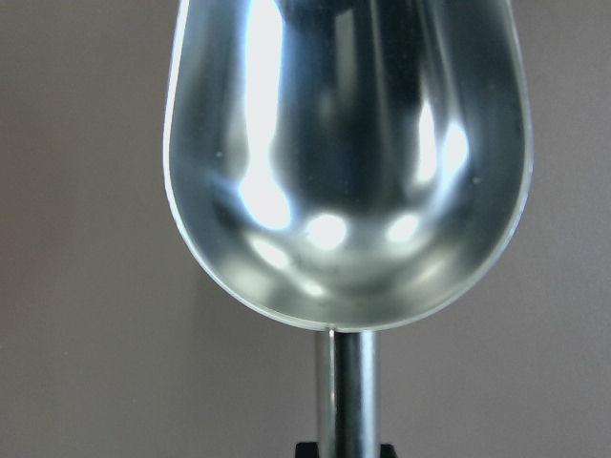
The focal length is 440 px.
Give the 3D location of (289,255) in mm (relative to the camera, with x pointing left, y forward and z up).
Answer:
(5, 126, -8)

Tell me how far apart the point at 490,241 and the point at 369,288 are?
3.6cm

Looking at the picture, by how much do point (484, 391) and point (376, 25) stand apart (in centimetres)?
22.3

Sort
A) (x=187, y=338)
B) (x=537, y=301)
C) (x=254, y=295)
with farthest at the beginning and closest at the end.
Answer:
(x=187, y=338) → (x=537, y=301) → (x=254, y=295)

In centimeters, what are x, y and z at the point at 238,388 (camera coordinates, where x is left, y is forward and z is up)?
(4.2, 27.3, -10.0)

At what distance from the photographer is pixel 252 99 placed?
0.126 metres

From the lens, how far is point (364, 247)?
0.410 ft

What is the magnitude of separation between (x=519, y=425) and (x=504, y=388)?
0.024 meters

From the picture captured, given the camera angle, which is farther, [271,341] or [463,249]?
[271,341]

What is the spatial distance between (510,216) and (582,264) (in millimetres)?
162

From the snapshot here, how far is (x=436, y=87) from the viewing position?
124mm

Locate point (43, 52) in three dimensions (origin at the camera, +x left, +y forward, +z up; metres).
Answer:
(0.157, 0.263, 0.105)

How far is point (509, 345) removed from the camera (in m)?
0.256

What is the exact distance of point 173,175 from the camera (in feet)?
0.401

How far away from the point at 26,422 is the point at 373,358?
0.279m

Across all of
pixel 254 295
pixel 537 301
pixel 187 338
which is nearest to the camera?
pixel 254 295

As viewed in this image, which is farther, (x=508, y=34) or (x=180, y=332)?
(x=180, y=332)

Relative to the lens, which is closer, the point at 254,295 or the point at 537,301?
the point at 254,295

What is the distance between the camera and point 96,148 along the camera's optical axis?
0.266 m

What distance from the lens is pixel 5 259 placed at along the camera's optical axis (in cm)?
27.8

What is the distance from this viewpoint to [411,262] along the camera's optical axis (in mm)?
124

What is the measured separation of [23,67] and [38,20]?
0.095 ft

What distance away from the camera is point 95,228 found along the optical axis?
0.271 m
